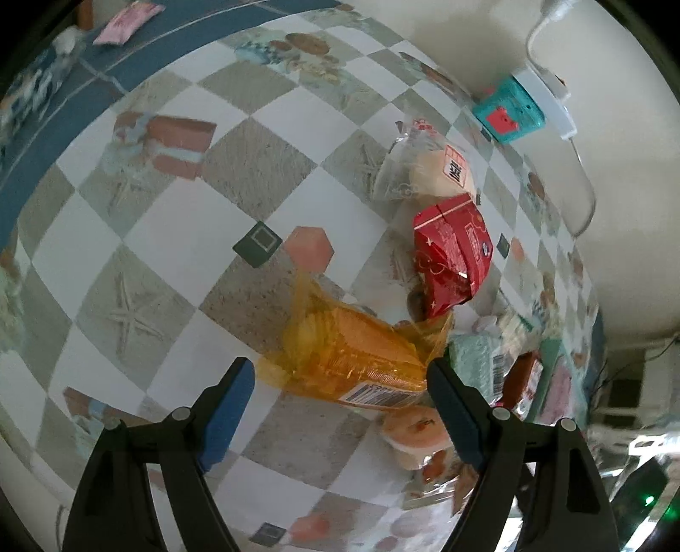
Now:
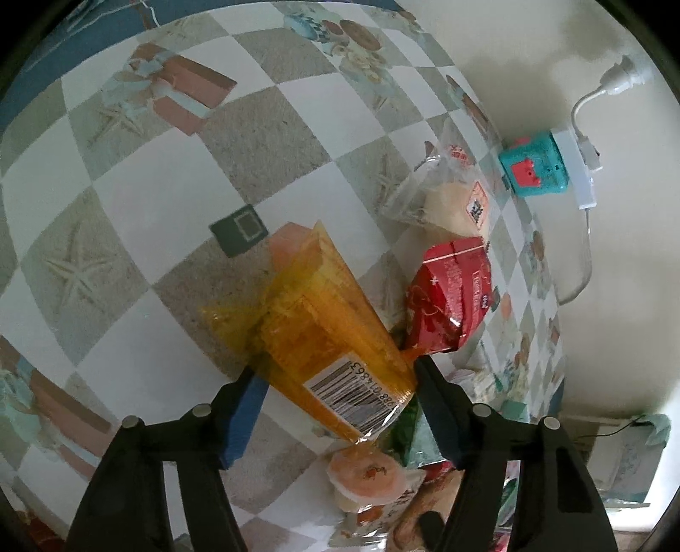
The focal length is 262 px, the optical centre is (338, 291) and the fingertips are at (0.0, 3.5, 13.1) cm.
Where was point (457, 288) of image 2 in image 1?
[453, 243]
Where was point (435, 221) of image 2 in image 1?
[419, 190]
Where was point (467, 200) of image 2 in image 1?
[443, 164]
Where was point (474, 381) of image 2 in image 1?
[500, 325]
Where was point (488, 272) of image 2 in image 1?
[481, 222]
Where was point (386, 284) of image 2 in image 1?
[394, 256]
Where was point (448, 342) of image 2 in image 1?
[462, 293]
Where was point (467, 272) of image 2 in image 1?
[458, 227]
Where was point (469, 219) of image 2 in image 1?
[450, 180]
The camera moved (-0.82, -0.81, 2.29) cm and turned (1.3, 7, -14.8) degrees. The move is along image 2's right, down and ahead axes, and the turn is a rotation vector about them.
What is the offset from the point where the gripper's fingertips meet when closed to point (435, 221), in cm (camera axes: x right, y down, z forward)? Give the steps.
Same point in image 1: (419, 190)
Lens distortion: too large to triangulate
Depth ≈ 14.2 cm
Right of the camera ≈ 5.7 cm
Down from the camera ≈ -4.2 cm
Offset = (right, down, depth) - fingertips = (5.7, -4.2, 14.2) - (0.0, 3.5, 13.1) = (5.7, -7.7, 1.1) cm
Between the fingers? no
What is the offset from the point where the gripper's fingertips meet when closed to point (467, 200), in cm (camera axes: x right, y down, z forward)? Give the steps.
Same point in image 1: (443, 164)
Lens distortion: too large to triangulate
Depth ≈ 14.2 cm
Right of the camera ≈ 8.1 cm
Down from the camera ≈ -5.7 cm
Offset = (right, down, depth) - fingertips = (8.1, -5.7, 14.2) - (0.0, 3.5, 13.1) = (8.1, -9.2, 1.1) cm
Between the fingers? no
